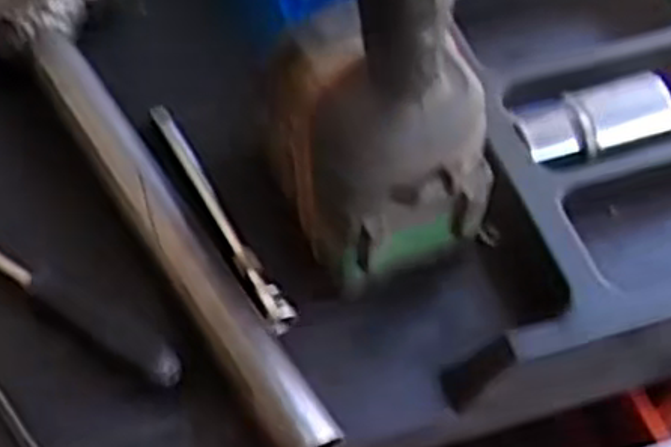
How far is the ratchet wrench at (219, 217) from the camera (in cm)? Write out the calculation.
Edge pixels: (150, 110), (289, 328)
Actual size across the view ≈ 13.2 cm
Size in the image = √((289 - 150)² + (328 - 110)²) = 259 px
Focal length ≈ 950 px
Depth = focal length · actual size / size in the image = 950 · 13.2 / 259 = 48.4 cm
